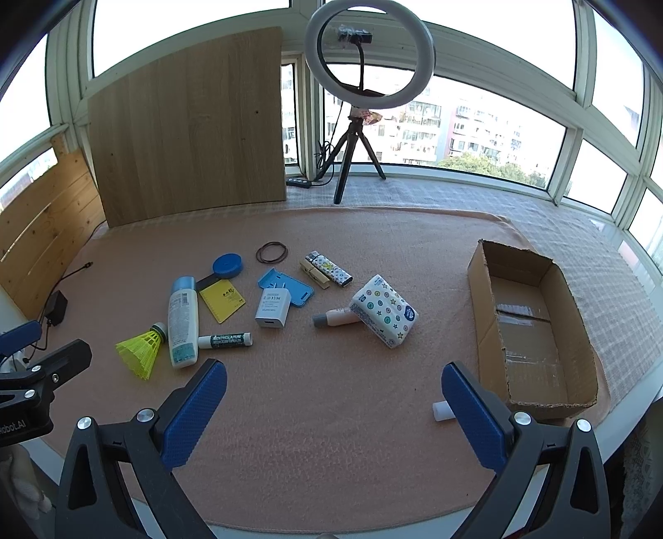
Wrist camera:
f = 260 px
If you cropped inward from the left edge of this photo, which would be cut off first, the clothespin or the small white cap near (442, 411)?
The clothespin.
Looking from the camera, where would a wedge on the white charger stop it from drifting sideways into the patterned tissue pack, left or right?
Right.
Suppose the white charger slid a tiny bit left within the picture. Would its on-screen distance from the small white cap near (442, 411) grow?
Yes.
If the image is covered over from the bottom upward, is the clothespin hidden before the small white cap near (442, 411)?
No.
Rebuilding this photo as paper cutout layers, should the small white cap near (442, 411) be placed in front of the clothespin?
Yes.
